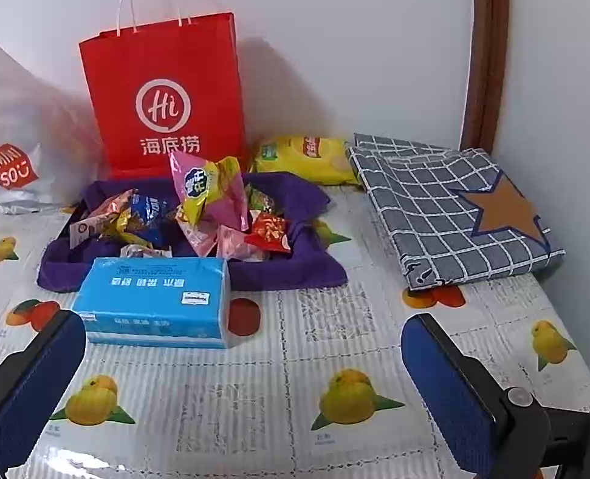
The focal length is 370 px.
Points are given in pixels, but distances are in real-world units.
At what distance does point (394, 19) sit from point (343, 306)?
0.498 meters

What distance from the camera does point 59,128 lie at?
492 mm

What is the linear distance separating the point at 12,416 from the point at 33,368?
15 millimetres

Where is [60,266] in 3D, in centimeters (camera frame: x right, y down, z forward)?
(-28.8, 4.0, 39.9)

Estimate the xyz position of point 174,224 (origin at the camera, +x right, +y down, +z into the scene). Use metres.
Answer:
(-0.163, -0.019, 0.491)

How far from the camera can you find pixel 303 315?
1.331ft

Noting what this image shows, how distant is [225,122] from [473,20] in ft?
1.683

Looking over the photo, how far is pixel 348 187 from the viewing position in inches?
23.86

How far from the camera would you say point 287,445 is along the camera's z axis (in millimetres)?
285

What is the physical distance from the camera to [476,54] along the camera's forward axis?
0.591 metres

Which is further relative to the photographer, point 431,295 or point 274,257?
point 274,257

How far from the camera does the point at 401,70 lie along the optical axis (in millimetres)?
623

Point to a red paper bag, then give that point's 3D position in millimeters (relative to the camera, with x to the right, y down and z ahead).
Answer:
(167, 97), at (-180, -204, 487)

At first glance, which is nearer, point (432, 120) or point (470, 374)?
point (470, 374)

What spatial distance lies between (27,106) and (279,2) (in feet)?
1.449

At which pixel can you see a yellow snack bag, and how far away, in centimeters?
(307,158), 60.3 centimeters

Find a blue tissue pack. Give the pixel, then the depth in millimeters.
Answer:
[154, 301], 339 millimeters

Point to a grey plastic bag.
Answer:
(5,140)

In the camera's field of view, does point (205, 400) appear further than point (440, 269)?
No

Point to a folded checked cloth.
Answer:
(448,207)

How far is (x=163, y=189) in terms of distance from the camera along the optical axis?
567mm

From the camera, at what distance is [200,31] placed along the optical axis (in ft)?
1.405

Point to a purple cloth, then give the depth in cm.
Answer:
[297,268], 42.5 cm
